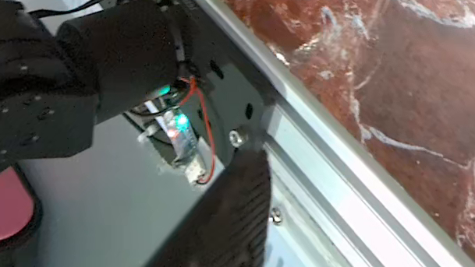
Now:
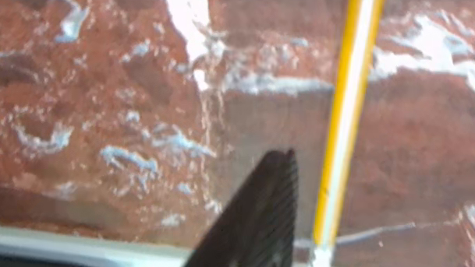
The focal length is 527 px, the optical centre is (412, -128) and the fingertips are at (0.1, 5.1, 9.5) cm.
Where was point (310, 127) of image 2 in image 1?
[419, 43]
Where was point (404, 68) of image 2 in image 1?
out of view
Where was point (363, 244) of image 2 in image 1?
[408, 156]
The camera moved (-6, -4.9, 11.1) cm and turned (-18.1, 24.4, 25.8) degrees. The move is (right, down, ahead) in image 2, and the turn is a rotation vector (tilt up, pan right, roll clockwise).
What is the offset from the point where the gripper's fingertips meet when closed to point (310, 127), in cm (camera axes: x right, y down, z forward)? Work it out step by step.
Same point in image 1: (419, 43)
Lens distortion: small
Corrected for the turn = (419, 43) rotated by (18.1, -24.4, -25.8) degrees = (234, -90)
Shift in y = -90 - 127 = -217 px
Pixels from centre = -90 - (-128) = 38 px
Depth = (focal length * move down - pixels from centre * move ahead) / shift = (527 * (-4.9) - 38 * 11.1) / (-217) = (-2582.3 - 421.8) / (-217) = -3004.1 / (-217) = 13.8 cm
Right of the camera ≈ -2.7 cm
Down from the camera ≈ 6.2 cm
From the fingertips = (right, down, depth) - fingertips = (-2.7, 6.2, 13.8) - (0.1, 5.1, 9.5) = (-2.8, 1.1, 4.3) cm
Between the fingers? no
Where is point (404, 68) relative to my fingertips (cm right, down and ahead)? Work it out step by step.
Same point in image 1: out of view, so can't triangulate
Depth ≈ 12.6 cm
Right of the camera ≈ -0.2 cm
Down from the camera ≈ 4.4 cm
From the fingertips = (right, down, depth) - fingertips = (-0.2, 4.4, 12.6) - (0.1, 5.1, 9.5) = (-0.3, -0.7, 3.1) cm
Between the fingers? no
